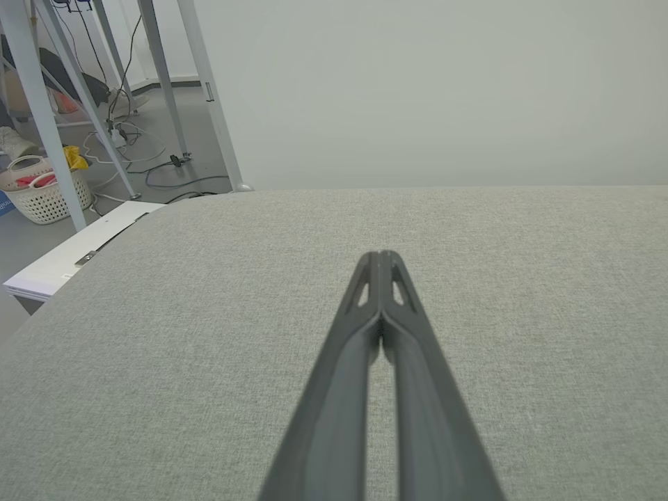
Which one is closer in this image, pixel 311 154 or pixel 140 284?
pixel 140 284

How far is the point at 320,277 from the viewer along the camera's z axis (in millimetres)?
316

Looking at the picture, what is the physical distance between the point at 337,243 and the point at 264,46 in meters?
0.435

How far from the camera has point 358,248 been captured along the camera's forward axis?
345 millimetres

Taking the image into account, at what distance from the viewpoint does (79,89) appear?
114.0cm

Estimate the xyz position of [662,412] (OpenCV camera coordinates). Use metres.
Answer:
(0.202, 0.102, 0.186)

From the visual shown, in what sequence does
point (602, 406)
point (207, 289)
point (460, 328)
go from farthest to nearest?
point (207, 289) > point (460, 328) > point (602, 406)

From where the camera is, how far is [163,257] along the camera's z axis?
38.3 centimetres

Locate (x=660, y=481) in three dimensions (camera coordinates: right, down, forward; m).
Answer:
(0.178, 0.128, 0.163)

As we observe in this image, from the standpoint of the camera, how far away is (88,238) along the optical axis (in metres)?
0.807

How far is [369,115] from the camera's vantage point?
62.5 centimetres

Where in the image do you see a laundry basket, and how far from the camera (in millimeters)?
(43, 191), 1224 millimeters

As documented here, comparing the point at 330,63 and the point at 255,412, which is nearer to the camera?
the point at 255,412

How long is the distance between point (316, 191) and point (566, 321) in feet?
1.108

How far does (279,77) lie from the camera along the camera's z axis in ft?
2.013

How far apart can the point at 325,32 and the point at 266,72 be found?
0.131m

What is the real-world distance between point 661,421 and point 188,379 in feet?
1.022

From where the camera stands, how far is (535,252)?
307 millimetres
